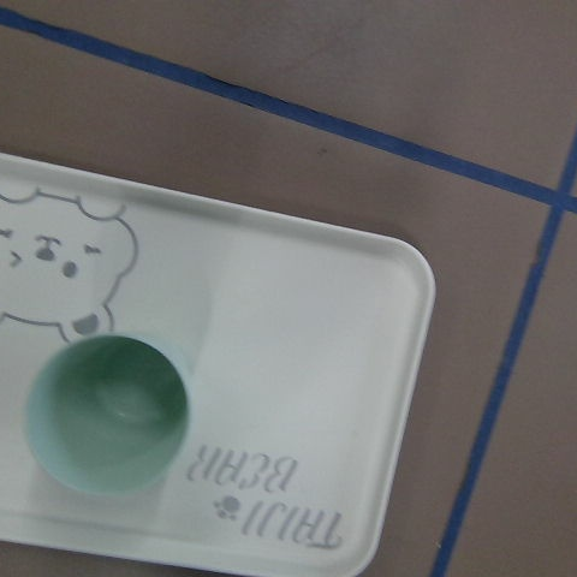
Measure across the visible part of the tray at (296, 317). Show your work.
True size ≈ 22.3 cm
Opposite edges: (111, 554), (183, 193)
Apparent size = √((183 - 111)² + (554 - 193)²) = 368 px
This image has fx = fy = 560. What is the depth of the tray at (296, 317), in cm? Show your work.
Distance from the camera = focal length × true size / apparent size = 560 × 22.3 / 368 = 33.9 cm
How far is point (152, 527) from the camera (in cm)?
34.4
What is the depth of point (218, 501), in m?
0.35
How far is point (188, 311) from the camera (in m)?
0.34
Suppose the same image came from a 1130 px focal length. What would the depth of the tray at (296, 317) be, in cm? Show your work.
Distance from the camera = focal length × true size / apparent size = 1130 × 22.3 / 368 = 68.5 cm
